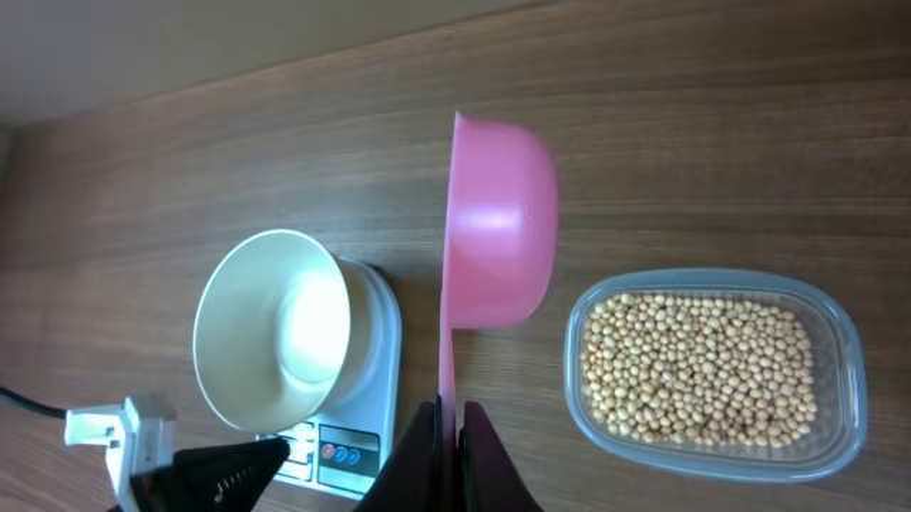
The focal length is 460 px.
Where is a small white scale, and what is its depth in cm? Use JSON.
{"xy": [339, 441], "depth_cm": 42.2}
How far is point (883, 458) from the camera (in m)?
0.29
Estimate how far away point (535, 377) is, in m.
0.39
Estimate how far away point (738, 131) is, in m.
0.36
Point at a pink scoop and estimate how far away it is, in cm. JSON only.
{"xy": [501, 211], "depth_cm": 12.9}
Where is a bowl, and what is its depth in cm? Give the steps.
Position in the image: (823, 450)
Opposite edges: (715, 269), (715, 477)
Size in the image = 477 - 269 = 208 px
True size ≈ 12.2 cm
Depth = focal length * true size / size in the image = 460 * 12.2 / 208 = 27.0 cm
